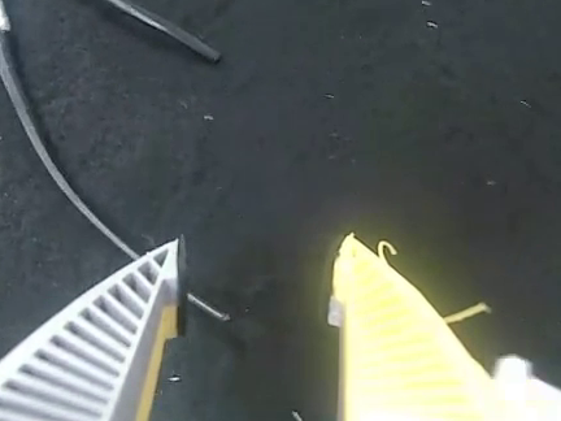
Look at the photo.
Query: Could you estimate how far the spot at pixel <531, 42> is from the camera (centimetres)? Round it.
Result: I'd say 23 cm.
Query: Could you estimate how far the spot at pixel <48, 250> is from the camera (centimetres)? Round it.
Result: I'd say 17 cm.
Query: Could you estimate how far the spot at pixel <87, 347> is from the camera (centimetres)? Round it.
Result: I'd say 10 cm.
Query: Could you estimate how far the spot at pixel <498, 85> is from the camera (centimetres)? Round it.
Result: I'd say 22 cm.
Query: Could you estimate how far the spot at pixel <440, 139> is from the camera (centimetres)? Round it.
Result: I'd say 21 cm.
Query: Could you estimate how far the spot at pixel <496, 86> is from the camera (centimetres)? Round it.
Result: I'd say 22 cm.
